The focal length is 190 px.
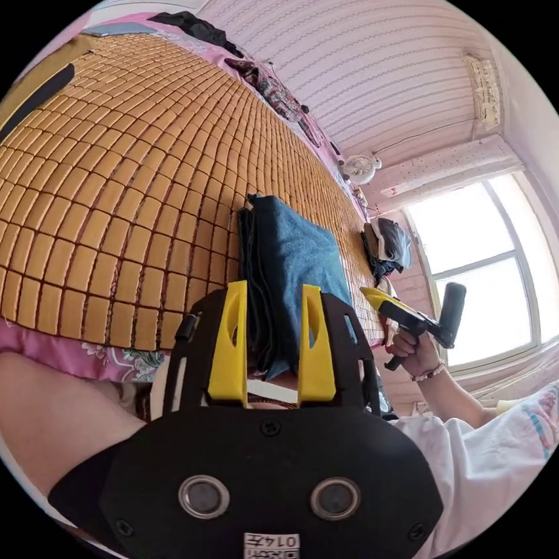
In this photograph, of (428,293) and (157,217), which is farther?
(428,293)

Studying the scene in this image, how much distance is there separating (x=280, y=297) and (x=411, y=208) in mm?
2241

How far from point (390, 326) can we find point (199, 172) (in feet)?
3.138

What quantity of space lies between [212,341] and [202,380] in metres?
0.019

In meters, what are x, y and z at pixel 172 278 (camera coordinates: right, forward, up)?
(-0.106, 0.165, 0.001)

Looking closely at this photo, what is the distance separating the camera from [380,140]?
4.900 feet

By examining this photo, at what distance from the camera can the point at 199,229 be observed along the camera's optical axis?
0.666 feet

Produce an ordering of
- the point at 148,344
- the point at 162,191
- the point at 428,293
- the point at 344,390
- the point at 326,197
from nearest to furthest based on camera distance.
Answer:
the point at 344,390 → the point at 148,344 → the point at 162,191 → the point at 326,197 → the point at 428,293

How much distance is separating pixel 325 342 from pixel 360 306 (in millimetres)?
595

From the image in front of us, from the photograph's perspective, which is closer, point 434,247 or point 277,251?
point 277,251

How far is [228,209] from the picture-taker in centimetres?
24.6

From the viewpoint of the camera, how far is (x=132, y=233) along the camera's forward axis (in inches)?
5.56

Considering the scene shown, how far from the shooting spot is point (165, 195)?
0.573 ft

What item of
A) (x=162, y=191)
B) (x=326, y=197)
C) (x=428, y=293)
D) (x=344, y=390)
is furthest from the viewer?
(x=428, y=293)

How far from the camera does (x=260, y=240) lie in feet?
0.723

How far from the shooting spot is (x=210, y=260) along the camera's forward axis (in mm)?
205

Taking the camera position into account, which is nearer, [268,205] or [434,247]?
[268,205]

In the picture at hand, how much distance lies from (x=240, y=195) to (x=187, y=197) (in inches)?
3.77

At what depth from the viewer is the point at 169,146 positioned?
18.5cm

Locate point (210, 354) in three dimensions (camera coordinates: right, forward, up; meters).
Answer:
(-0.029, 0.071, -0.032)

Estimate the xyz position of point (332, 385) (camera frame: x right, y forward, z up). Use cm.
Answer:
(2.1, 6.3, -4.1)

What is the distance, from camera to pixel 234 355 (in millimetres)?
72

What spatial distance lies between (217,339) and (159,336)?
109mm
